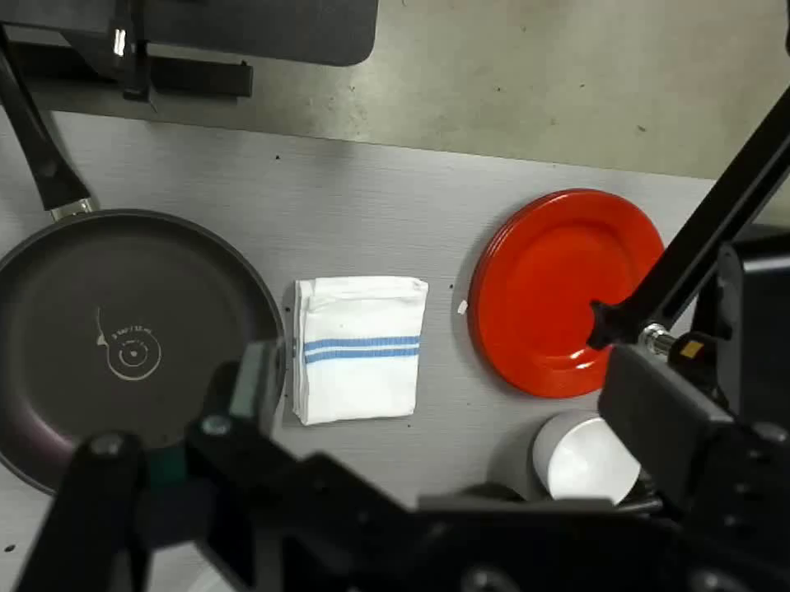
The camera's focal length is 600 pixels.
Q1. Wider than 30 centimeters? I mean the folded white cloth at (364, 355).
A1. No.

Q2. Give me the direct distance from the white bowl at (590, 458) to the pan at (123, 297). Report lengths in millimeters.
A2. They're about 586 millimeters apart.

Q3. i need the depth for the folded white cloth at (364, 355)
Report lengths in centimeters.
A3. The depth is 68.4 centimeters.

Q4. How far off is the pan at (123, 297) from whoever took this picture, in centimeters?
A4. Around 62.9 centimeters.

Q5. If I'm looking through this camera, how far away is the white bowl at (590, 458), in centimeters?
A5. The depth is 74.9 centimeters.

